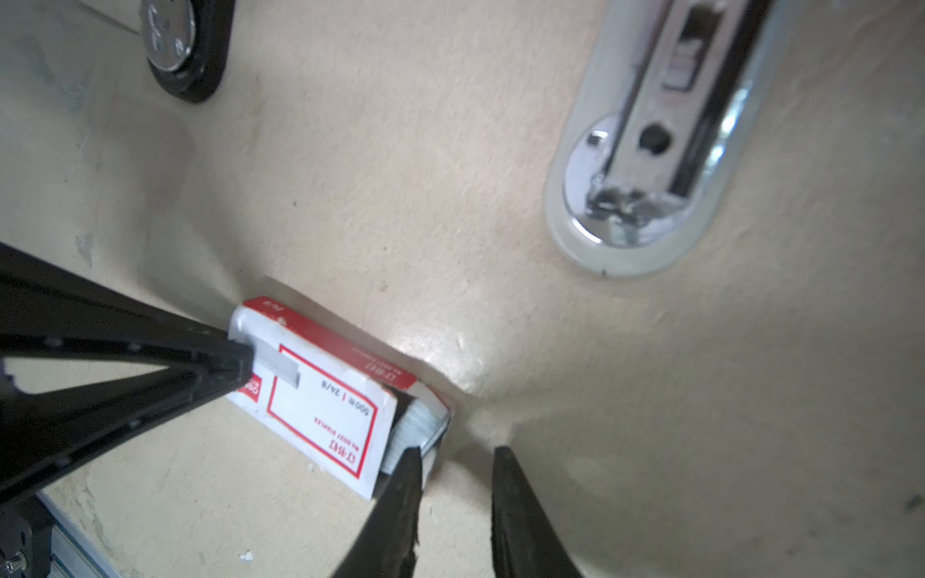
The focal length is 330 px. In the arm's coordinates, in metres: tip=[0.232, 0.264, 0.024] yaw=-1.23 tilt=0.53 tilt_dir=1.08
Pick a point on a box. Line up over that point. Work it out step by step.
Box: at (351, 408)
Spot straight below the gripper: (466, 450)
Gap right in the image ≈ -0.035 m
Gap up in the image ≈ 0.012 m
Image right, in the arm's axes = (cos(yaw), sin(yaw)) = (cos(-1.23), sin(-1.23)) = (0.334, -0.942)
Image up, in the arm's axes = (-sin(yaw), cos(yaw)) = (0.942, 0.334)
Move = gap right × image right + gap up × image up = -0.035 × (0.334, -0.942) + 0.012 × (0.942, 0.334) = (0.000, 0.037) m
New position = tip + move = (0.232, 0.264) + (0.000, 0.037) = (0.232, 0.301) m
Length of the move = √(0.000² + 0.037²) = 0.037 m
Lined up before moving (within 0.02 m)? 0.037 ≥ 0.02, so no
